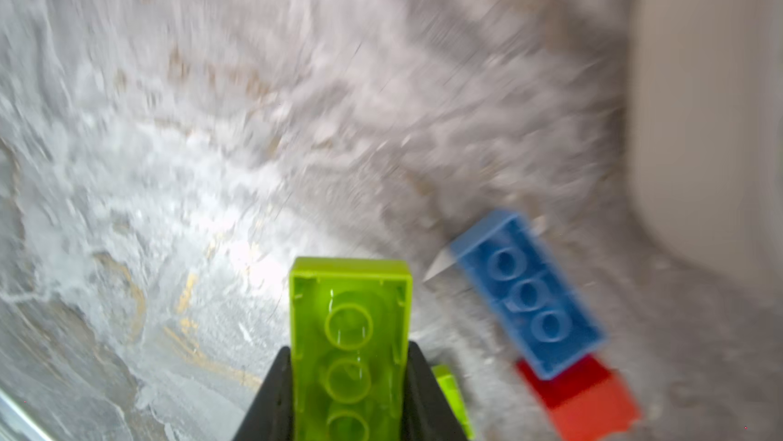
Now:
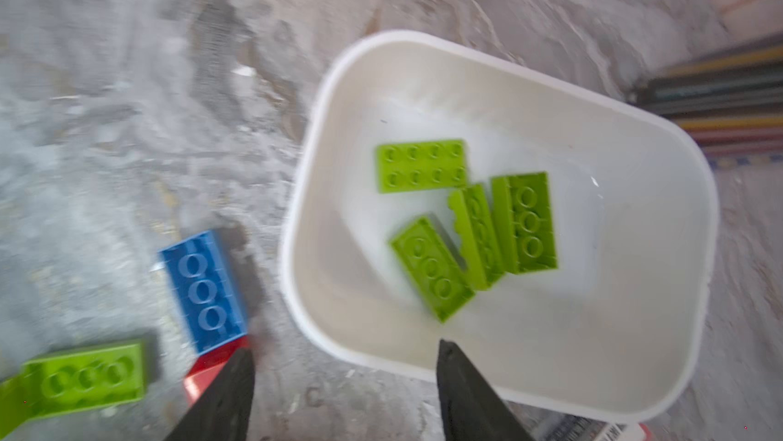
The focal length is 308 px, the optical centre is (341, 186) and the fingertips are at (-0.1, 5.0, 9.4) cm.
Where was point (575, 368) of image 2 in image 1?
out of view
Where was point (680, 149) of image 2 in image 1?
out of view
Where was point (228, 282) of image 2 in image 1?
[564, 277]
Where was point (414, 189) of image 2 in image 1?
out of view
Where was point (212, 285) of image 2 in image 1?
[540, 285]
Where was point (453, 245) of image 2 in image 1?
out of view
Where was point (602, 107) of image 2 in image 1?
out of view
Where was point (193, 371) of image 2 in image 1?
[555, 401]
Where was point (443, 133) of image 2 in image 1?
out of view
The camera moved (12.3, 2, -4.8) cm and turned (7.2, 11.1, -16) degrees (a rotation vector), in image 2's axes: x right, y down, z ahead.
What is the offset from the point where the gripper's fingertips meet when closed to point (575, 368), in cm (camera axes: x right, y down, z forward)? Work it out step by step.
Match in image 1: out of view, so can't triangulate
Estimated depth: about 19.4 cm
Right of the camera: about 14.9 cm
Down from the camera: about 10.8 cm
Offset = (right, down, depth) - fingertips = (14.9, 10.8, 19.4) - (-0.1, 5.0, 9.4) = (15.0, 5.8, 10.0) cm
Between the fingers? no
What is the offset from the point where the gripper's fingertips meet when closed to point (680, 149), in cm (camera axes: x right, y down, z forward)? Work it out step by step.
Match in image 1: out of view, so can't triangulate
Estimated depth: about 18.4 cm
Right of the camera: about 20.4 cm
Down from the camera: about -2.1 cm
Offset = (right, down, depth) - fingertips = (20.4, -2.1, 18.4) - (-0.1, 5.0, 9.4) = (20.5, -7.1, 9.0) cm
Between the fingers? no
